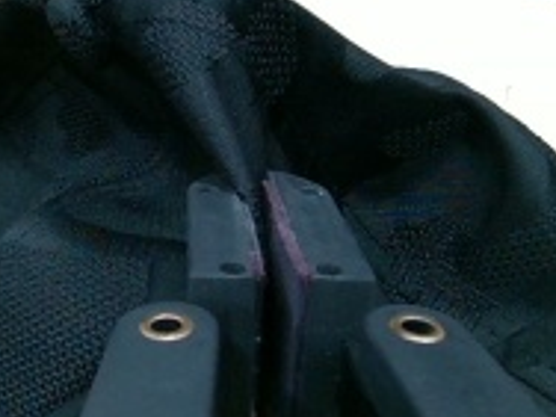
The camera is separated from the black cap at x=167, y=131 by 12.0 cm.
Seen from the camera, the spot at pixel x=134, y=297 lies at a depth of 9.0 cm.
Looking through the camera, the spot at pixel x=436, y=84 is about 13.2 cm away.
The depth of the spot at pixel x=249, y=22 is 11.7 cm.
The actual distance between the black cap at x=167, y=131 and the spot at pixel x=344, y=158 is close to 4.0 cm.
